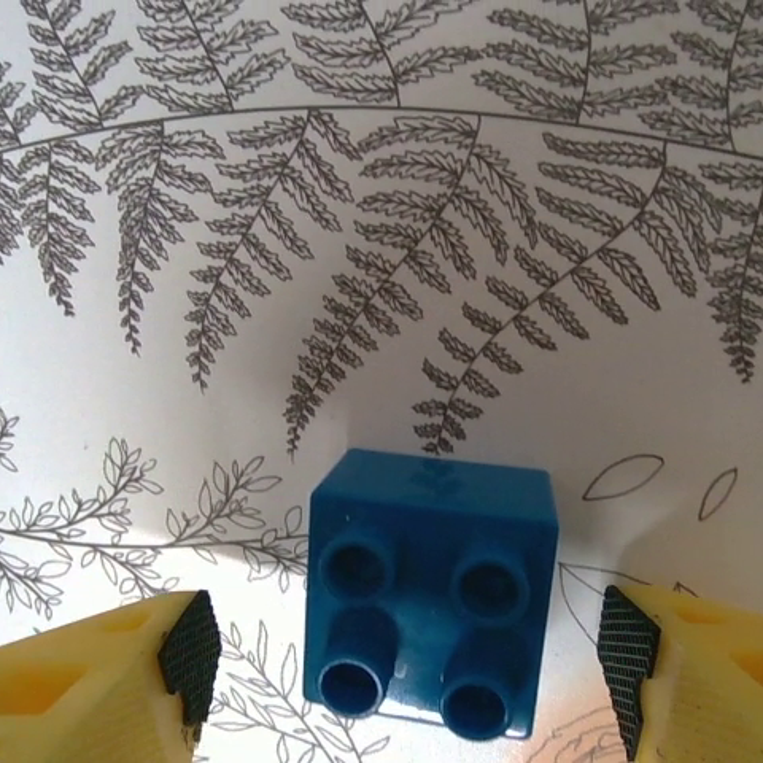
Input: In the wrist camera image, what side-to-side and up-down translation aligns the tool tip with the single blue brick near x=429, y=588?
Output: 0.2cm right and 1.5cm up.
